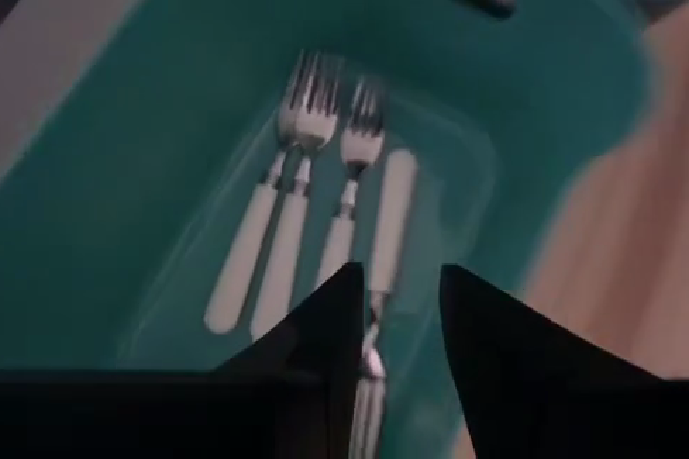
Q: lateral offset of the white-handled forks at pixel x=289, y=225 from the end effector's fingertips. I need it in centimetres. No need to be exact. Left: 5cm
By how much should the gripper move forward to bring its tips level with the white-handled forks at pixel x=289, y=225? I need it in centimetres. No need to be exact. 14cm
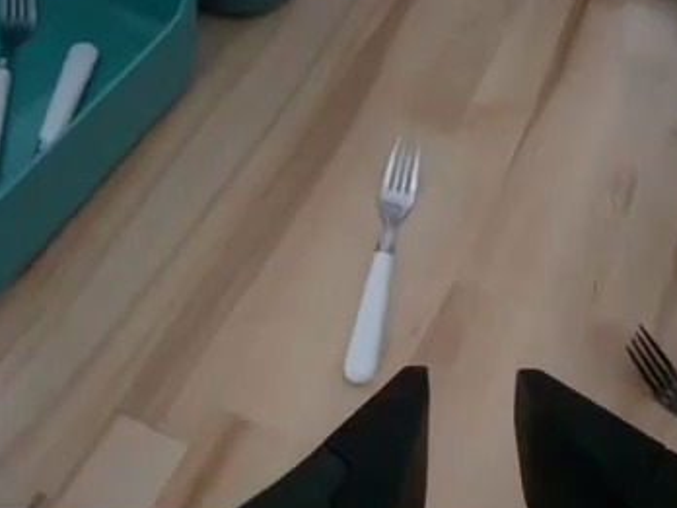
Q: lateral offset of the white fork at pixel x=378, y=271 from the end effector's fingertips. I need it in centimetres. No need to be exact. Left: 4cm
By how much should the gripper move forward to bring its tips level with the white fork at pixel x=378, y=271? I need it in centimetres. No need to be exact. 28cm
